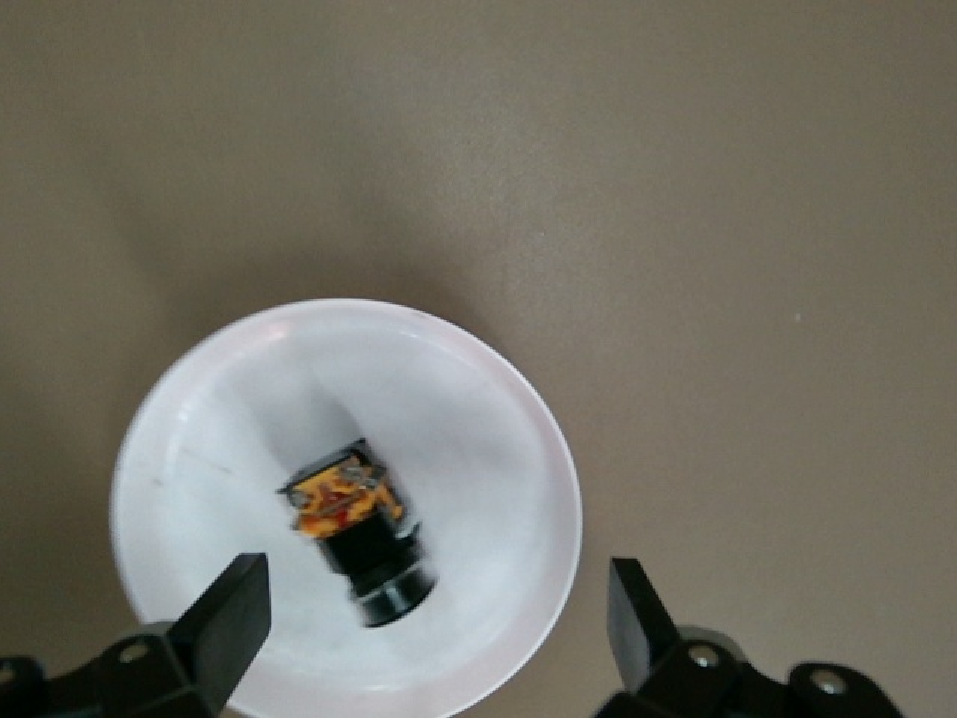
Input: Whether the white plate at pixel (x=296, y=380) is to the gripper's right. (Y/N)
Output: N
Input: How far vertically does the white plate at pixel (x=296, y=380) sit from the gripper's forward line, in the gripper's own frame?
Output: up 44 millimetres
Input: fingertips to the white plate at pixel (x=296, y=380), forward component along the approach axis only?
Output: about 72 millimetres
